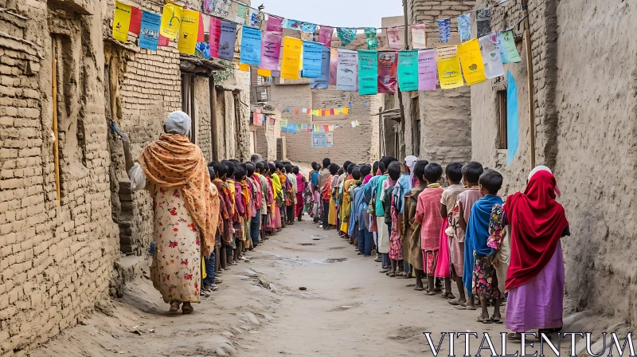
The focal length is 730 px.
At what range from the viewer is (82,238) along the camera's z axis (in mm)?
6387

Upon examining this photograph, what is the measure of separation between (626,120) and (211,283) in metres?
5.14

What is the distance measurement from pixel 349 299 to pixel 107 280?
3106mm

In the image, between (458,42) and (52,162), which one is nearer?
(52,162)

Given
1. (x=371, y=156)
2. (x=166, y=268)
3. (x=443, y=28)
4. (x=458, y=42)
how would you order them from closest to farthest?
(x=166, y=268) → (x=443, y=28) → (x=458, y=42) → (x=371, y=156)

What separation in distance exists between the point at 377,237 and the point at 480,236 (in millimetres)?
4453

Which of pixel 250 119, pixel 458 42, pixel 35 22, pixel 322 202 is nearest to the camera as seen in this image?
pixel 35 22

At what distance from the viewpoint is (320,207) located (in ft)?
63.9

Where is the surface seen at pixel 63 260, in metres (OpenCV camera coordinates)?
(-2.03, 0.65, 5.79)

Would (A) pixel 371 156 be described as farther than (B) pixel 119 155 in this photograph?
Yes

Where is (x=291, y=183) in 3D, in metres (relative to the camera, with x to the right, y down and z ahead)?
(-0.72, 0.14, 19.11)

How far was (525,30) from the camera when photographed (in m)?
8.38

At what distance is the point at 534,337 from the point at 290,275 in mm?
5417

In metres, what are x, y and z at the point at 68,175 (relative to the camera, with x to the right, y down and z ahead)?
(-2.10, -0.02, 6.11)

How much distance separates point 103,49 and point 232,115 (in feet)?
36.9

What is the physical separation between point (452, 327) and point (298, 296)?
2975mm

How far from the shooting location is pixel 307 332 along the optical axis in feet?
23.4

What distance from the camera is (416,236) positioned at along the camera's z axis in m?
8.93

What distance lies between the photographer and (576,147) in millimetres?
7074

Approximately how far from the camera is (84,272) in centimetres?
633

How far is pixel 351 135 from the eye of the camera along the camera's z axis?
3181cm

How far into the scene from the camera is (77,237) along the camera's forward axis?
6.24 m
